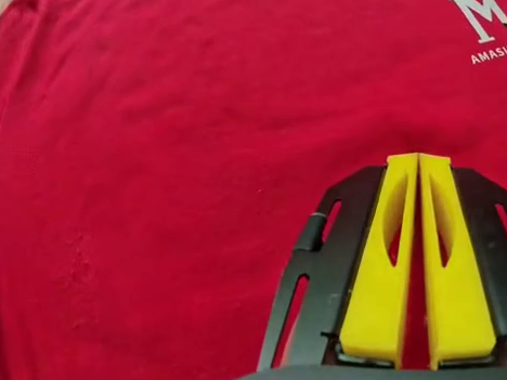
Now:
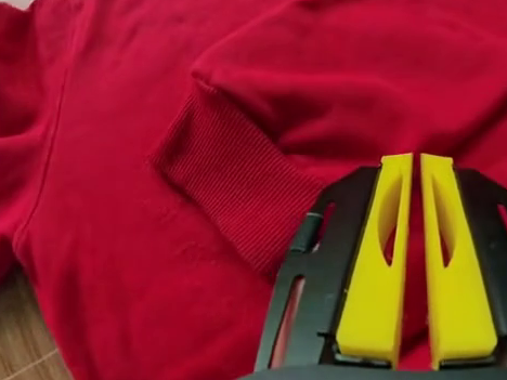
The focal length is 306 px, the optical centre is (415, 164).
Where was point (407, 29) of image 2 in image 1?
[376, 58]
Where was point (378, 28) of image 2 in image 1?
[333, 57]
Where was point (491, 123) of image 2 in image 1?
hidden
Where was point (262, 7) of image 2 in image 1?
[191, 30]
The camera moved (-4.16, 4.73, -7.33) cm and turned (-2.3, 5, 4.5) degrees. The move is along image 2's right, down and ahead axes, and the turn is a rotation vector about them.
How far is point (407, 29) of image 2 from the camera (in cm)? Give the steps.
Same point in image 1: (376, 58)
Lens distortion: too large to triangulate
Depth ≈ 26.2 cm
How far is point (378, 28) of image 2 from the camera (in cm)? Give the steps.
Same point in image 1: (333, 57)
Lens distortion: too large to triangulate
Depth ≈ 24.9 cm
